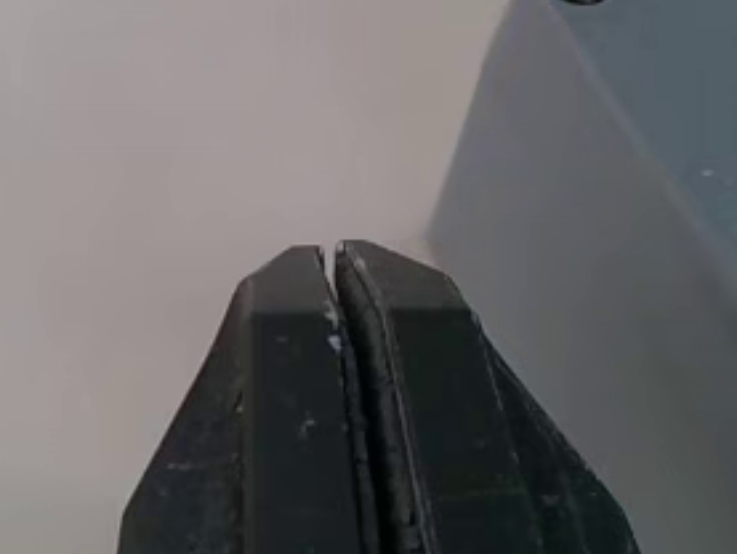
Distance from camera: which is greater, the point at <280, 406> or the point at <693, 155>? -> point at <693, 155>
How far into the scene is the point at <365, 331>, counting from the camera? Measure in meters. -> 0.079
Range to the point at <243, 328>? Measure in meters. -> 0.077
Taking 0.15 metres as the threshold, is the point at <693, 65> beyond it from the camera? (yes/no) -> no
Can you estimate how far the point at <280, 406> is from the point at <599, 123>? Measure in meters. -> 0.049
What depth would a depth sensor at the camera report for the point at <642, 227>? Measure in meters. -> 0.101
